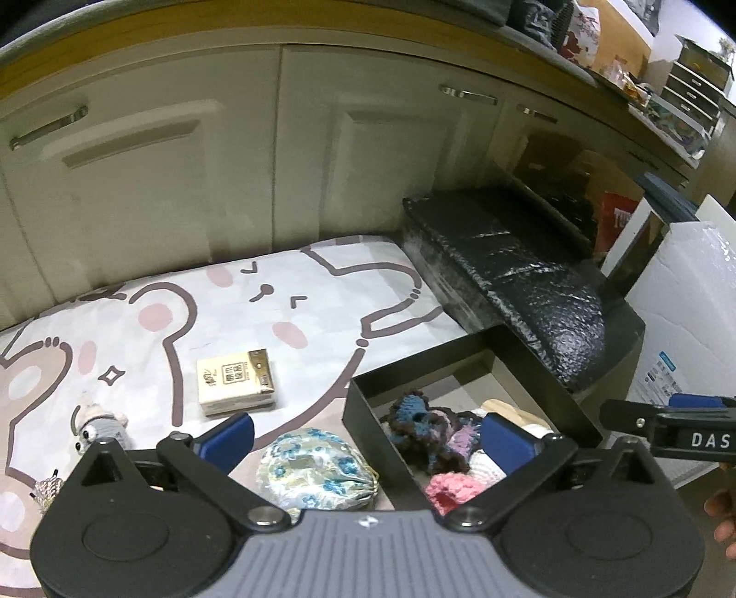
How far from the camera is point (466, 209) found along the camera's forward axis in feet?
1.587

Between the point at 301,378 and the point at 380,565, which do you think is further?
the point at 301,378

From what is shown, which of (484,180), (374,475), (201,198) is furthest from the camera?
(484,180)

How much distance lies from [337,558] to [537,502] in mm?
43

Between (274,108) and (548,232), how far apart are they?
443mm

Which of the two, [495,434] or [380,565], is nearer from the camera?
[380,565]

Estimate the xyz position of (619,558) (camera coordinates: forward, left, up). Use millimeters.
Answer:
(38, -45, -39)

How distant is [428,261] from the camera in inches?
18.50

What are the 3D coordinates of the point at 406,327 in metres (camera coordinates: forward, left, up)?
(0.428, -0.051, 0.009)

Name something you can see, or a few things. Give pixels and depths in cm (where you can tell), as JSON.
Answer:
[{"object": "cartoon-print mat", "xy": [276, 313], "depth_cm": 41.0}, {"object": "black open box", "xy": [368, 398]}, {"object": "grey crochet toy", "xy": [99, 426], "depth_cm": 22.7}, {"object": "black bubble-wrapped block", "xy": [511, 281], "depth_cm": 39.7}, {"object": "floral pouch", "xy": [318, 472], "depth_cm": 26.0}, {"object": "small tissue pack", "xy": [237, 382], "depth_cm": 30.6}]

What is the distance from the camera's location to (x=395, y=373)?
318 millimetres

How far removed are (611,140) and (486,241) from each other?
573mm

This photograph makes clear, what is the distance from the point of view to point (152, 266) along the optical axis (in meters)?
0.402

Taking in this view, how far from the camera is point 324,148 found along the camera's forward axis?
0.393m

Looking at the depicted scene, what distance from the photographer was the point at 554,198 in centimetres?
61.2

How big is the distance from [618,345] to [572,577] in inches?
17.38

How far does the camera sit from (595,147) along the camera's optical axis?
22.67 inches

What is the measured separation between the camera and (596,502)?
5.5 centimetres
